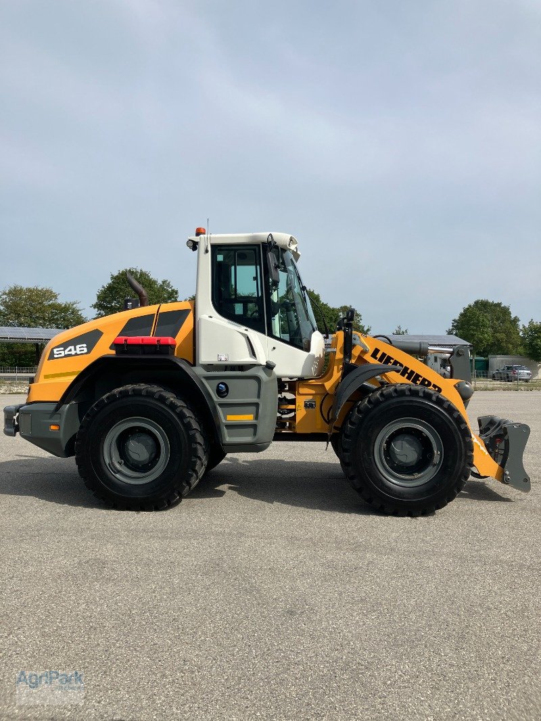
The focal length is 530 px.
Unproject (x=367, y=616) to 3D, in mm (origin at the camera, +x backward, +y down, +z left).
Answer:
(-2910, 1414, -536)

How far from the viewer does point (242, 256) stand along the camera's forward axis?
5488 millimetres

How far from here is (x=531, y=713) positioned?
2125 mm

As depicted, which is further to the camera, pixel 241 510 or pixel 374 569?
pixel 241 510

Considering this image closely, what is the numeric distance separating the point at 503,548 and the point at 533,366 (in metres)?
61.3

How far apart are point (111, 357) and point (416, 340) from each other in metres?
3.44

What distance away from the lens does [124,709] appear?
2115mm

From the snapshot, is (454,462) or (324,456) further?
(324,456)

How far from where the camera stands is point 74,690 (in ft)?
7.30

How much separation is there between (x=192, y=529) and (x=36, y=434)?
80.3 inches

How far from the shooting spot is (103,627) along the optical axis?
274 cm

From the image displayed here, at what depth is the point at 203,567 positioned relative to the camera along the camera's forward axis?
11.8 feet

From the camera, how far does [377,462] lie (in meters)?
5.00

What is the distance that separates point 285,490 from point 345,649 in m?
3.32

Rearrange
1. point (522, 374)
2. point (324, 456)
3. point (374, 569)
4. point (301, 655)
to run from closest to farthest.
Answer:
point (301, 655) < point (374, 569) < point (324, 456) < point (522, 374)

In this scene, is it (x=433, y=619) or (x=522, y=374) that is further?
(x=522, y=374)

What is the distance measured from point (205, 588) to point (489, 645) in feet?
5.28

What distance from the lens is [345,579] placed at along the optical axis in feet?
11.2

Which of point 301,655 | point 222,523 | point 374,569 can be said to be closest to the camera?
point 301,655

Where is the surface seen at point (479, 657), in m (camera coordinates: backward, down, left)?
(-2.50, 1.41, -0.99)

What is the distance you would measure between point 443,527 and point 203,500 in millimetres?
2340

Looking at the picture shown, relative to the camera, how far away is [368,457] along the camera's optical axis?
496cm

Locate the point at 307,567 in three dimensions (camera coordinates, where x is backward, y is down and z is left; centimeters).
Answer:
(-359, 141, -25)
